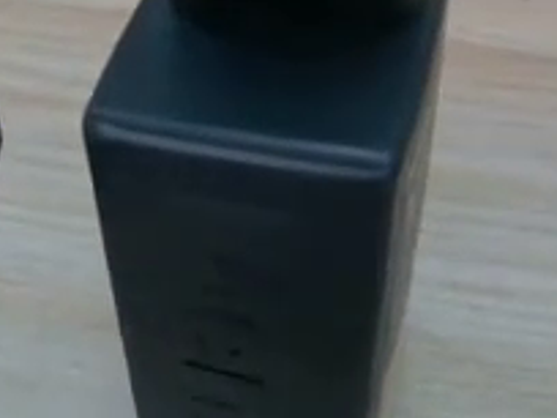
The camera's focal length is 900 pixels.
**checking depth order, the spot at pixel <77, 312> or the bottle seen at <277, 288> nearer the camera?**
The bottle seen at <277, 288>

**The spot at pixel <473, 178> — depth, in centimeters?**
Roughly 23 centimeters

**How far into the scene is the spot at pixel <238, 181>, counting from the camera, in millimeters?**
Roughly 91 millimeters

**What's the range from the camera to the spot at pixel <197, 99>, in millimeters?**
Roughly 92 millimeters

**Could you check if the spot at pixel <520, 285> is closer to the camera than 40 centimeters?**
Yes

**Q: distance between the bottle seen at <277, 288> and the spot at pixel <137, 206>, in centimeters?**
Roughly 2 centimeters

